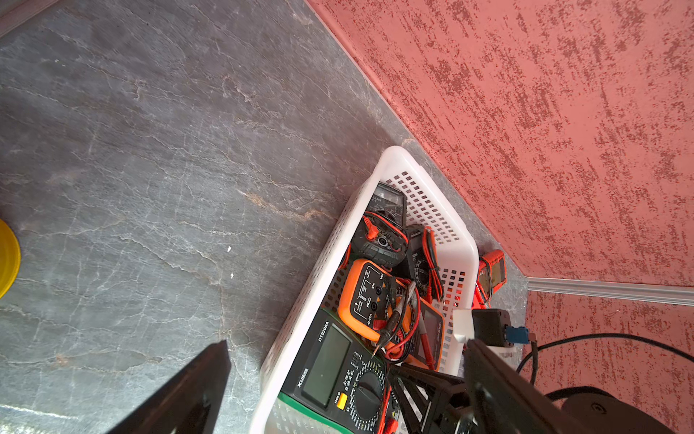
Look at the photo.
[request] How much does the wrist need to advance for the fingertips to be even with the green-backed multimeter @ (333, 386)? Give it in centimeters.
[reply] 9 cm
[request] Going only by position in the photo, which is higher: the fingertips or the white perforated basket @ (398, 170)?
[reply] The white perforated basket @ (398, 170)
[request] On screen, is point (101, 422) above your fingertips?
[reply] No
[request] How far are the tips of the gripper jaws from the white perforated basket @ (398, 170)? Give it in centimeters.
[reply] 29 cm
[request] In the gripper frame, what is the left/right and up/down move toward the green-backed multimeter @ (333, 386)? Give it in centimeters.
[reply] Left: 1 cm, down: 18 cm
